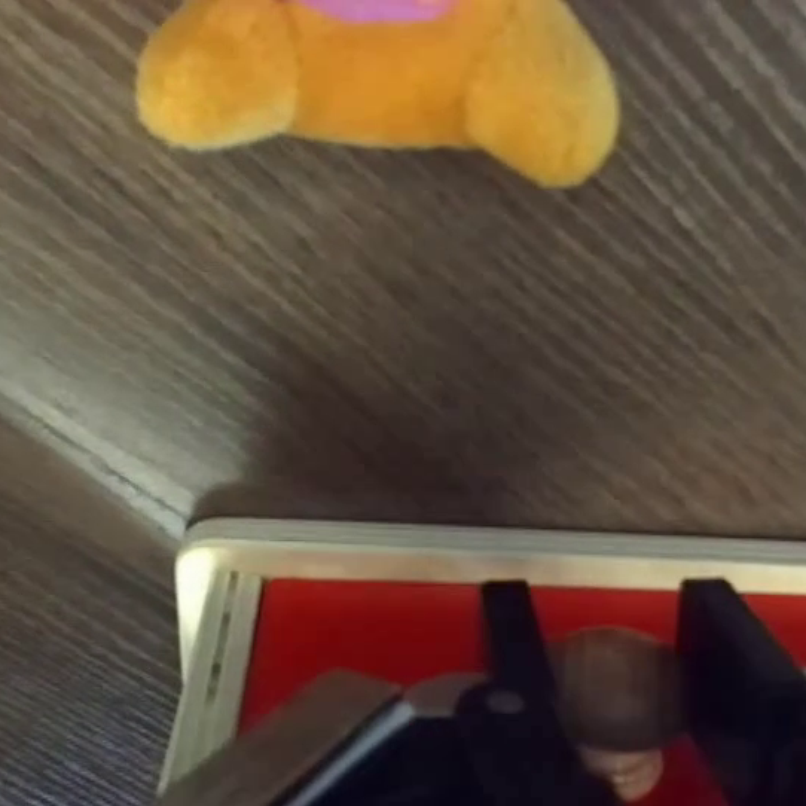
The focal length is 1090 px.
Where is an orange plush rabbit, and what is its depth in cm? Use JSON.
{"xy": [359, 72], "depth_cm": 13.8}
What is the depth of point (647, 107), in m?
0.17
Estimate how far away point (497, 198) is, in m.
0.18
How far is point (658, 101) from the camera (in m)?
0.17
